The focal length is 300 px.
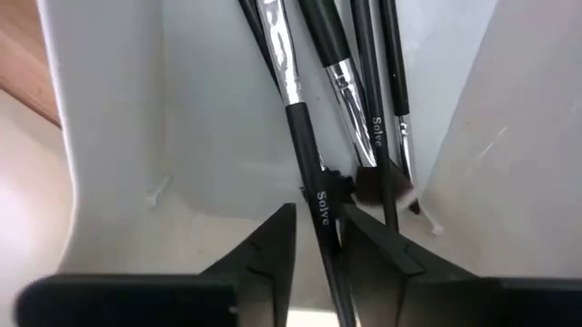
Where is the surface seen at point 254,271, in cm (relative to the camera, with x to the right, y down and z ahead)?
(-0.8, 2.2, 6.0)

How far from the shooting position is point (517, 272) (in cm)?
9.6

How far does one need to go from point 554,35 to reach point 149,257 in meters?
0.16

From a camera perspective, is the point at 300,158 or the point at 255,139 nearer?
the point at 300,158

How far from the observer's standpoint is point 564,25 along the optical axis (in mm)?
89

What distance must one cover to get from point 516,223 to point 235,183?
0.361ft

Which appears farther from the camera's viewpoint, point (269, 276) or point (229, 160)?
point (229, 160)

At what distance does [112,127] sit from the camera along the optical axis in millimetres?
87

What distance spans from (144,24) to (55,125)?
6.6 cm

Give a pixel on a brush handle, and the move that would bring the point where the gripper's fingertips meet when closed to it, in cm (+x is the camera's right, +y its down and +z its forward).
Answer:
[314,183], offset (-0.3, -1.2, -0.8)

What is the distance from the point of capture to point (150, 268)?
110mm

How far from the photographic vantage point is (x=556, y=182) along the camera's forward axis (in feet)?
0.28

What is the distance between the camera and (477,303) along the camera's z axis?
0.127 feet

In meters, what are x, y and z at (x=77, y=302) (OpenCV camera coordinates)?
(-0.026, 0.016, 0.035)

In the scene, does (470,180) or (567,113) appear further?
(470,180)

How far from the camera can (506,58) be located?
0.351ft

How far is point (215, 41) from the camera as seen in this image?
0.371 feet

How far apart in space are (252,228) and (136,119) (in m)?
0.07
